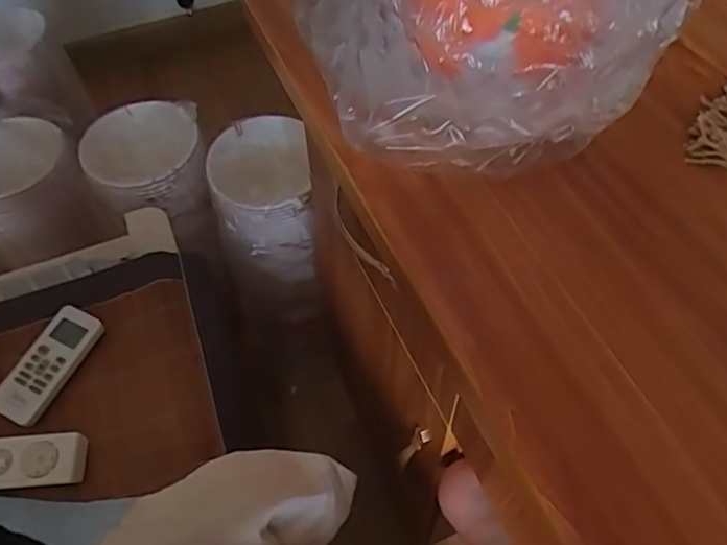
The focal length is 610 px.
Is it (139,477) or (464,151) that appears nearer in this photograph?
(464,151)

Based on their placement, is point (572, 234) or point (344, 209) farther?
point (344, 209)

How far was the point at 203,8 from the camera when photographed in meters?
1.342

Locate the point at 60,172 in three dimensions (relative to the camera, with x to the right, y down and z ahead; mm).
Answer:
(-390, -128, 767)

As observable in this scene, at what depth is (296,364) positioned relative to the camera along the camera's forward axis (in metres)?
1.033

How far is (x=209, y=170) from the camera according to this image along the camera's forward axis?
2.678 ft

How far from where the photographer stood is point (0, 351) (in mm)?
636

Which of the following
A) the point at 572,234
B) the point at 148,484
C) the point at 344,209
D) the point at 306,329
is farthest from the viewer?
the point at 306,329

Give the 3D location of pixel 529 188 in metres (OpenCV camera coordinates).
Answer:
(0.095, -0.048, 0.355)

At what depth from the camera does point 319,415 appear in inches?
41.74

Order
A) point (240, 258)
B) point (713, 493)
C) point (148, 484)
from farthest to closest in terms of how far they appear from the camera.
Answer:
point (240, 258), point (148, 484), point (713, 493)

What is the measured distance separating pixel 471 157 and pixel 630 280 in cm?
10.7

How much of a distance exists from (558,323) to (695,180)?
122mm

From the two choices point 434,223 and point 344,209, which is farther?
point 344,209

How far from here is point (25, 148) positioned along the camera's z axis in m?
0.811

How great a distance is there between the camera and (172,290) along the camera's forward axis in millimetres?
656

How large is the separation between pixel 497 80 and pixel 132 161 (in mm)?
609

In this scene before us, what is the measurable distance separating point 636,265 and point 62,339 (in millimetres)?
568

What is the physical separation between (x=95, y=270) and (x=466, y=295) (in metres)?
0.525

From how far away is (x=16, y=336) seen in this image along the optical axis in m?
0.645

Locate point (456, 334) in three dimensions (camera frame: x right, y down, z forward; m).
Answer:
(0.049, 0.033, 0.322)

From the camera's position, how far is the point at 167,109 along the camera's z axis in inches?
31.06

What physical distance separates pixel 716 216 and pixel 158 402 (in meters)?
0.510
